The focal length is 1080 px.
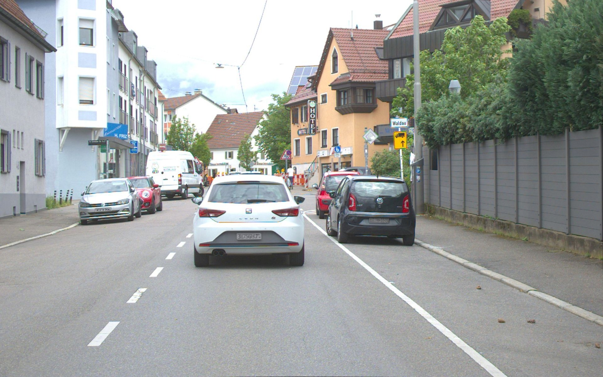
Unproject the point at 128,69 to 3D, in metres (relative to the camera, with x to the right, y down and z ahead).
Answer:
(-11.05, -7.35, 69.40)

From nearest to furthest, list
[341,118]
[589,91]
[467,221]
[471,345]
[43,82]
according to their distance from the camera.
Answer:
[471,345] → [589,91] → [467,221] → [43,82] → [341,118]

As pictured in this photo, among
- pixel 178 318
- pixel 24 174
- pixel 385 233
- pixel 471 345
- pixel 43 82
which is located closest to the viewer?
pixel 471 345

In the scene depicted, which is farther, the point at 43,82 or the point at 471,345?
the point at 43,82

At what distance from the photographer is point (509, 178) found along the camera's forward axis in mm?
24204

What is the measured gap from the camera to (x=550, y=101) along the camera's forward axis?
63.7 feet

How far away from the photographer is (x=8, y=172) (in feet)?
118

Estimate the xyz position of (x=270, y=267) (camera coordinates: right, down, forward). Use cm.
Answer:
(-46, 130, 1702)

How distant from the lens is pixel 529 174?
882 inches

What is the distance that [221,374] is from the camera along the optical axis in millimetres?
8120

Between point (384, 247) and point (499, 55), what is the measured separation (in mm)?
19153

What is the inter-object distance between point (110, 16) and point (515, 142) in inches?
1501

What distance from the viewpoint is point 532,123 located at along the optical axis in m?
21.0

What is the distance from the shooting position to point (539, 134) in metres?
21.4

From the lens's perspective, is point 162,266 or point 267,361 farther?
point 162,266

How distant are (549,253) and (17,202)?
2287 cm

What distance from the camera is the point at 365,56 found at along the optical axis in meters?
77.0

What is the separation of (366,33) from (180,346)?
71117 millimetres

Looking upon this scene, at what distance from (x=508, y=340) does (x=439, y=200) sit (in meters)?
23.2

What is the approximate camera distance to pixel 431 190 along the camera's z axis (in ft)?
109

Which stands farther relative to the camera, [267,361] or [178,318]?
[178,318]

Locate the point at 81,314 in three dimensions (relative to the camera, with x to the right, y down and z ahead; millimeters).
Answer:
(-2355, 1399, 11634)

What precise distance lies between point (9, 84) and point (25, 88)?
2.72 metres
